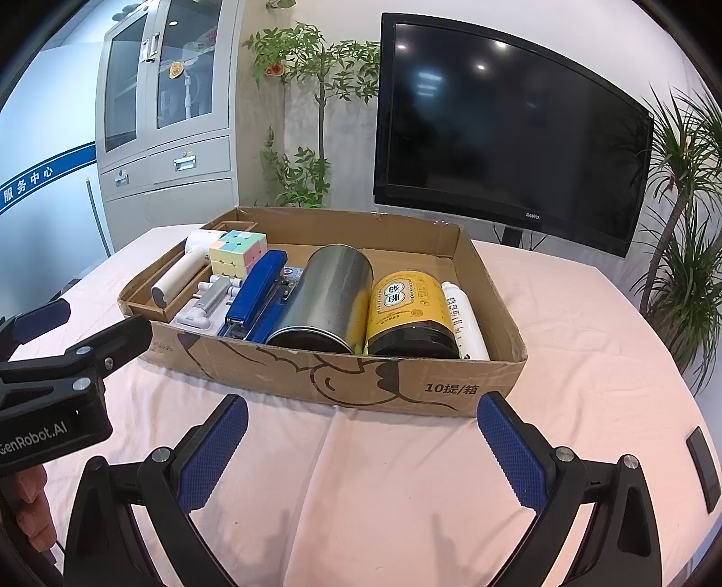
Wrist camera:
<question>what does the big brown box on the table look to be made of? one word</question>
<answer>Cardboard</answer>
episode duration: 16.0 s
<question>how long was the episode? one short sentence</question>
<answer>The episode lasted 16.0 s.</answer>
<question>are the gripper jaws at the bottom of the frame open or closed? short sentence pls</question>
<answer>The gripper is open.</answer>
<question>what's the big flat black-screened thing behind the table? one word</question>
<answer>TV</answer>
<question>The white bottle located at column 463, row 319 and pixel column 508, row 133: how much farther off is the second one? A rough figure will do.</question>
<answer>371 mm</answer>
